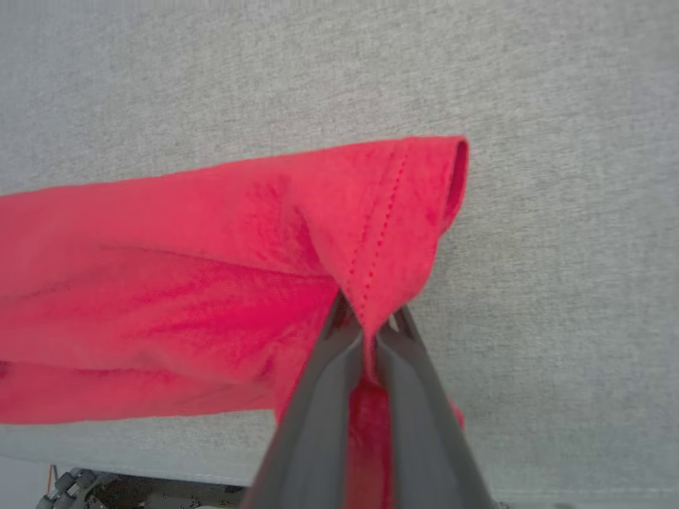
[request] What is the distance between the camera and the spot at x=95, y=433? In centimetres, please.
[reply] about 21.4 cm
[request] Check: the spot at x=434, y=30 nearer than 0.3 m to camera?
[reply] yep
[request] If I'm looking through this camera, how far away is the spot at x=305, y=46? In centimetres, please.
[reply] about 15.9 cm
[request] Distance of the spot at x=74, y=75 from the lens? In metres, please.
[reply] about 0.203 m
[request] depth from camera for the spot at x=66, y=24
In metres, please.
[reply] about 0.208 m
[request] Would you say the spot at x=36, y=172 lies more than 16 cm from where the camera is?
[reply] yep
